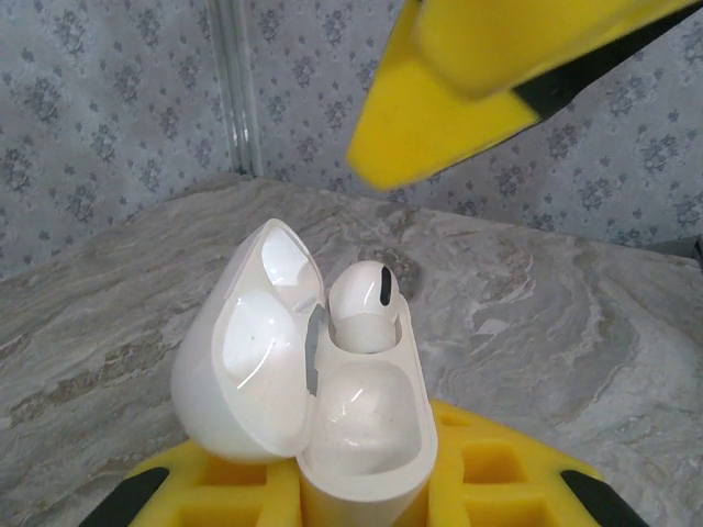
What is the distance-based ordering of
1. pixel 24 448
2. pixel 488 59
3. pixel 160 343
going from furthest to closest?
pixel 160 343 > pixel 24 448 > pixel 488 59

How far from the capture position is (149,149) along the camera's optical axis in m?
0.637

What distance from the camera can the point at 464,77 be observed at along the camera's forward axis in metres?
0.067

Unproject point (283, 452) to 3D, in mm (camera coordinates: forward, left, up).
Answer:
(57, 10, -25)

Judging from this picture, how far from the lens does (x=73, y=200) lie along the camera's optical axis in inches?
21.53

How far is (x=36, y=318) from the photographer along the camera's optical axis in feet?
1.350

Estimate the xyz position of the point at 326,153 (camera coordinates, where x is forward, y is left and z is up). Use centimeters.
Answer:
(75.2, 5.2, 19.4)

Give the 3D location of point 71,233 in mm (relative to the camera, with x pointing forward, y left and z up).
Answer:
(554, 370, 40)

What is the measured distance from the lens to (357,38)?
637mm

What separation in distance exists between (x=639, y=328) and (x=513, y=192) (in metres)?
0.297

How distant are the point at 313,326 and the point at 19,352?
1.355ft

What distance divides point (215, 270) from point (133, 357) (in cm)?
14.2

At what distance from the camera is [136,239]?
54.5 centimetres

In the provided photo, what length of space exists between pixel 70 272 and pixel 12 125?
0.172 m

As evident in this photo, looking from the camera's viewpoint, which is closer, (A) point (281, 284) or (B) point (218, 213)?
(A) point (281, 284)

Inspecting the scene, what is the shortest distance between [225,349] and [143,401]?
0.323 meters

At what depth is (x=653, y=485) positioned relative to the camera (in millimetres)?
273

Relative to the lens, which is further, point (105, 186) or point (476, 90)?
point (105, 186)

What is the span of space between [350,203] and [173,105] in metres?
0.315

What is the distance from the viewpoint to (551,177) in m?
0.612

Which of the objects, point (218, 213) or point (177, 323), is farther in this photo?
point (218, 213)

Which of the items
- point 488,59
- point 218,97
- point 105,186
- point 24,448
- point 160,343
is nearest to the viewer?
point 488,59

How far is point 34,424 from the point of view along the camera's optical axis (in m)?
0.311
